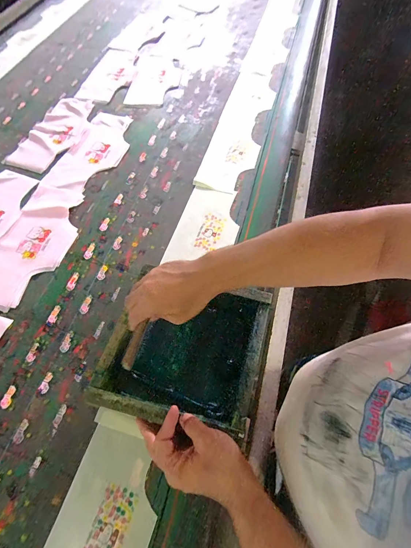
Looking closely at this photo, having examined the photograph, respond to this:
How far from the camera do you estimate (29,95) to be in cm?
94.9

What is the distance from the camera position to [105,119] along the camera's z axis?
84.8 cm

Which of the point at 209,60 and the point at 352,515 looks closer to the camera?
the point at 352,515

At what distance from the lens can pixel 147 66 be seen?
3.229 feet

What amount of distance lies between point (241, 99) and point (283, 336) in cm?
75.8

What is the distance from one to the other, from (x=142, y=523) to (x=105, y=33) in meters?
1.61

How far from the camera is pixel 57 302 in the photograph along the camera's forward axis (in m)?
0.57

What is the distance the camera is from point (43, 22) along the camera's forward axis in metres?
1.18

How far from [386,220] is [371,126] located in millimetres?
1189

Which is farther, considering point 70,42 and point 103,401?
point 70,42

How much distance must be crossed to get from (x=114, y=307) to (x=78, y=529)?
13.27 inches

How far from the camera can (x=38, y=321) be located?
55.4cm

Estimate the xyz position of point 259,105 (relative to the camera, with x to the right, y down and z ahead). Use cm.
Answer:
(16.7, -52.2, 87.1)

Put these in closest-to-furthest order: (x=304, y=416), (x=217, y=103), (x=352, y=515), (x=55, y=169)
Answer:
(x=352, y=515)
(x=304, y=416)
(x=55, y=169)
(x=217, y=103)

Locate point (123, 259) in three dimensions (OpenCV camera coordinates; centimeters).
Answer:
(-17.8, -3.2, 61.4)

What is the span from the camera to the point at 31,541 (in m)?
0.41

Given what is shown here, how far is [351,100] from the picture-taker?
128.9 centimetres

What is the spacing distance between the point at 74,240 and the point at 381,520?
0.67m

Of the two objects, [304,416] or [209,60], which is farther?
[209,60]

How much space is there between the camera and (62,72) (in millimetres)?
1005

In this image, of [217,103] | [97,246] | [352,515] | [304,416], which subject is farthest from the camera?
[217,103]

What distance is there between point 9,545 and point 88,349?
0.909 ft

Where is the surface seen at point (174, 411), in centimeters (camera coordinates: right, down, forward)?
(-4.4, 19.6, 40.8)
